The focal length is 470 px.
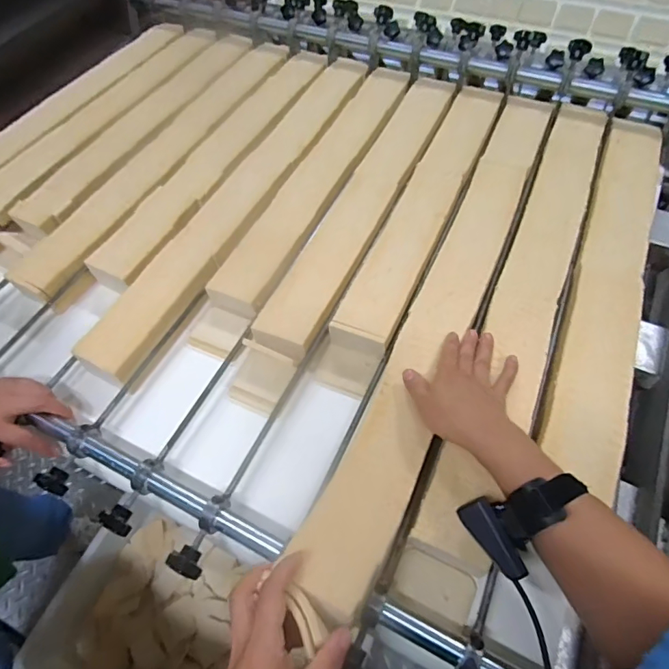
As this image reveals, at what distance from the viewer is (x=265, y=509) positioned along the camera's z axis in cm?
52.9

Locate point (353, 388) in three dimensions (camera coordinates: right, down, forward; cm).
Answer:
(2.3, 6.8, 59.1)

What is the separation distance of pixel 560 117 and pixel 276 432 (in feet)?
2.167

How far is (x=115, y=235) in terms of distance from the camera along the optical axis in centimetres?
68.2

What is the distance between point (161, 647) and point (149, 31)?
1266 mm

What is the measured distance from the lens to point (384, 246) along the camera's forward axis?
0.650m

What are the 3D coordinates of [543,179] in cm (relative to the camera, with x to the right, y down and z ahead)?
(30.6, -22.7, 69.5)

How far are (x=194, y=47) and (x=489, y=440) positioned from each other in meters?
0.899

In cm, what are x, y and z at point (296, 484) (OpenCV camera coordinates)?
(-4.4, 17.3, 54.6)

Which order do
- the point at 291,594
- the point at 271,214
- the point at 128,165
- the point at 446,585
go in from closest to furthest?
the point at 291,594 → the point at 446,585 → the point at 271,214 → the point at 128,165

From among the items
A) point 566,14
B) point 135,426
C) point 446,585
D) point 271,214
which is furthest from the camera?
point 566,14

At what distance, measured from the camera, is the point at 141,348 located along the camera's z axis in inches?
23.06

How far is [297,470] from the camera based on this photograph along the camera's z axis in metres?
0.553

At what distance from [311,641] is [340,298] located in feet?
1.236

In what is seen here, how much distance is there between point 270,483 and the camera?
546 millimetres

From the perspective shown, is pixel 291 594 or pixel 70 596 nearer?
pixel 291 594

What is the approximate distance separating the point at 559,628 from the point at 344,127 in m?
0.698

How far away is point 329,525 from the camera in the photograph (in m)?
0.436

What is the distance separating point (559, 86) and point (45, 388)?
2.733ft

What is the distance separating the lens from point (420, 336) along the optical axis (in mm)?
573

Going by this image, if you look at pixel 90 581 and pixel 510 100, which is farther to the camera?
pixel 90 581

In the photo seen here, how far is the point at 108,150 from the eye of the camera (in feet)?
2.524

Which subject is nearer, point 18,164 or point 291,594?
point 291,594
